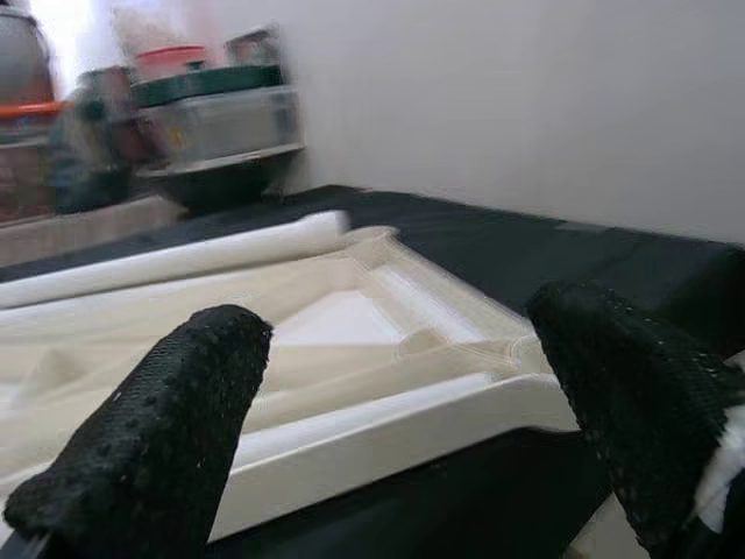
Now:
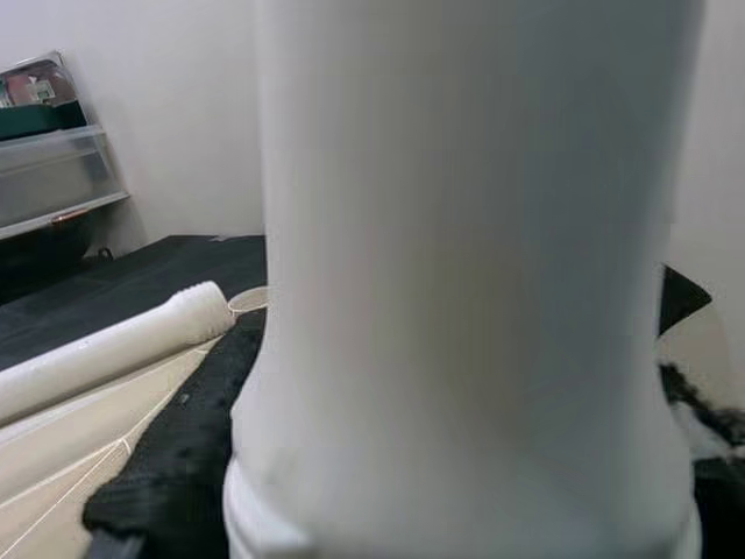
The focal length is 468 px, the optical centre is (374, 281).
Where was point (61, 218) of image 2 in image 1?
[252, 157]
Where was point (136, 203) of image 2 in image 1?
[309, 154]
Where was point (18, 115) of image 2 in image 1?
[237, 73]
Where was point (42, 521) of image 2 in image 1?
hidden
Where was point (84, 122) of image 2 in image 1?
[281, 82]
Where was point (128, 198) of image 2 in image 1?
[304, 149]
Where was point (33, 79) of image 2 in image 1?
[253, 45]
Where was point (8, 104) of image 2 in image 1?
[234, 64]
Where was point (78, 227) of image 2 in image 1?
[263, 167]
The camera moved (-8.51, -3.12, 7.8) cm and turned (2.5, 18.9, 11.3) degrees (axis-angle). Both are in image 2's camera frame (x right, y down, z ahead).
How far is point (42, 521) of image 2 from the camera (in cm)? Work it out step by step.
Same point in image 1: hidden, so can't triangulate
Depth ≈ 25.3 cm
